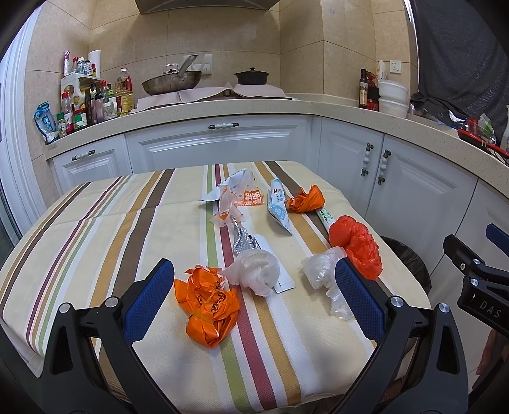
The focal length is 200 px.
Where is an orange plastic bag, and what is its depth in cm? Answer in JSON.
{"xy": [313, 200], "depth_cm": 30.2}
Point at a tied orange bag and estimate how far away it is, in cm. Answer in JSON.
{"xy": [212, 308], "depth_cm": 13.9}
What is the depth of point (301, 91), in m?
1.02
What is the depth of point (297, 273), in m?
0.21
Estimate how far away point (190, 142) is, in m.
0.71
